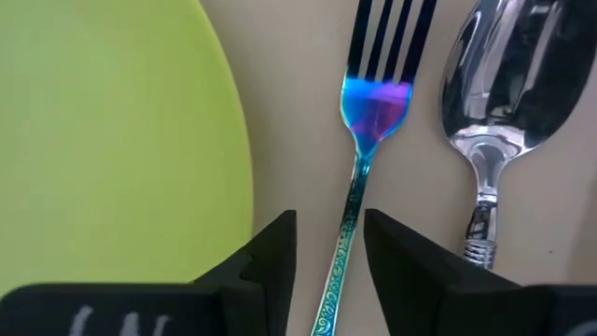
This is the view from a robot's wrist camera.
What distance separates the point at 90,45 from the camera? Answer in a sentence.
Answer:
The camera is separated from the point at 90,45 by 11.7 cm.
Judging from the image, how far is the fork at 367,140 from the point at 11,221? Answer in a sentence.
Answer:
The fork at 367,140 and the point at 11,221 sit about 16.0 cm from each other.
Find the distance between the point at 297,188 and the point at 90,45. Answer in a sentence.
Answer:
The distance separating the point at 297,188 and the point at 90,45 is roughly 9.8 cm.
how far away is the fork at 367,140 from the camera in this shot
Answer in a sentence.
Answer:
Seen from the camera, the fork at 367,140 lies at a depth of 11.2 cm.
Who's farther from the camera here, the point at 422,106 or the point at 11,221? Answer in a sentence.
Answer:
Looking at the point at 422,106 and the point at 11,221, the one further back is the point at 11,221.
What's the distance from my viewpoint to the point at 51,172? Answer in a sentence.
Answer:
From where the picture was taken, the point at 51,172 is about 13.0 cm away.
